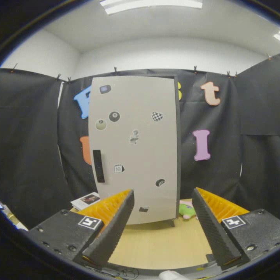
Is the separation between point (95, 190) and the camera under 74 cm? no
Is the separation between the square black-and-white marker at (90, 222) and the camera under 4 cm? no
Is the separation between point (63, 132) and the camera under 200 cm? yes
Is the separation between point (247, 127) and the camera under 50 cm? no
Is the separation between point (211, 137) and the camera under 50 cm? no
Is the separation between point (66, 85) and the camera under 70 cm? no
